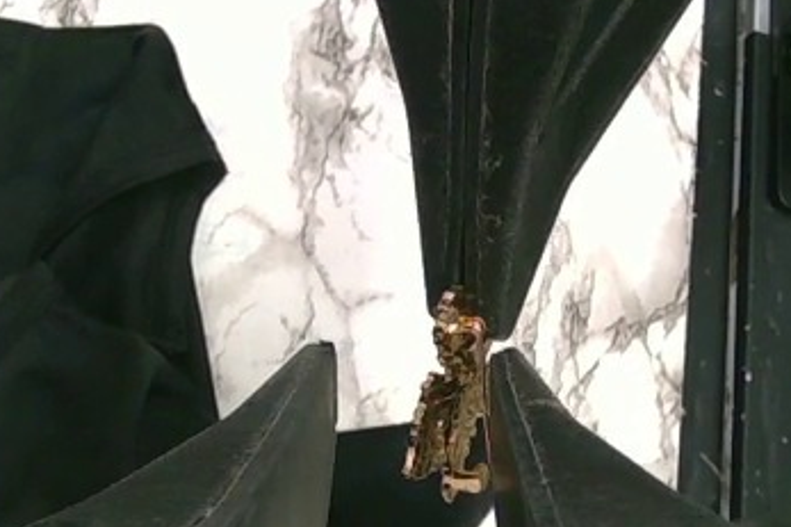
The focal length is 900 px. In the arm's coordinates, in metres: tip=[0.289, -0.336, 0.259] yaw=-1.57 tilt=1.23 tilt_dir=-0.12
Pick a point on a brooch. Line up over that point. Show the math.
Brooch: pixel (454, 404)
Going straight down, the gripper lands at: (247, 483)
Gap right in the image ≈ 0.007 m
Gap up in the image ≈ -0.007 m, ignoring height (the point only appears above the landing spot because of the viewpoint)
Image right, in the arm's axes = (cos(yaw), sin(yaw)) = (cos(-1.57), sin(-1.57)) = (0.001, -1.000)
Image up, in the arm's axes = (-sin(yaw), cos(yaw)) = (1.000, 0.001)
Move = gap right × image right + gap up × image up = 0.007 × (0.001, -1.000) + (-0.007) × (1.000, 0.001) = (-0.007, -0.007) m
Target = tip + move = (0.289, -0.336) + (-0.007, -0.007) = (0.282, -0.343) m
Distance to move = √((-0.007)² + (-0.007)²) = 0.010 m
Lined up before the move (within 0.02 m)? 0.010 < 0.02, so yes
